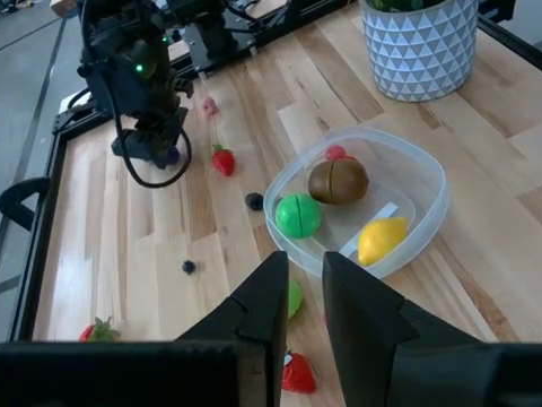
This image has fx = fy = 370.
Is the point at <112, 190> at less than 10 inches from the camera? Answer yes or no.
Answer: no
Say which is nearer to the lens: the point at <3, 33> or the point at <403, 154>.
Answer: the point at <403, 154>
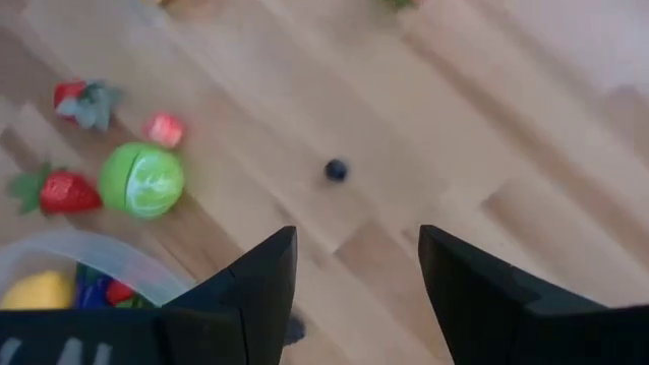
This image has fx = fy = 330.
Is the point at <229, 88> at less than 3.7 inches from the camera? Answer yes or no.
Answer: no
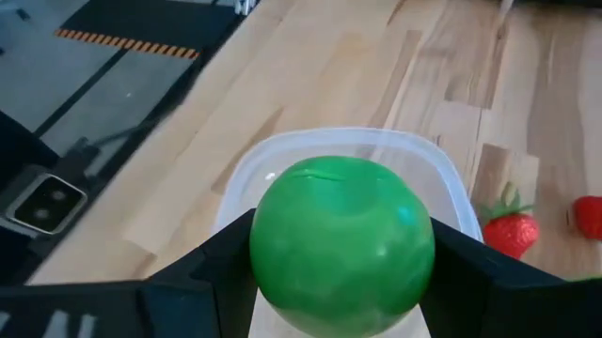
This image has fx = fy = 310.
Is the point at <423, 229> at less than 3.8 inches from the camera? Answer yes or no.
Answer: yes
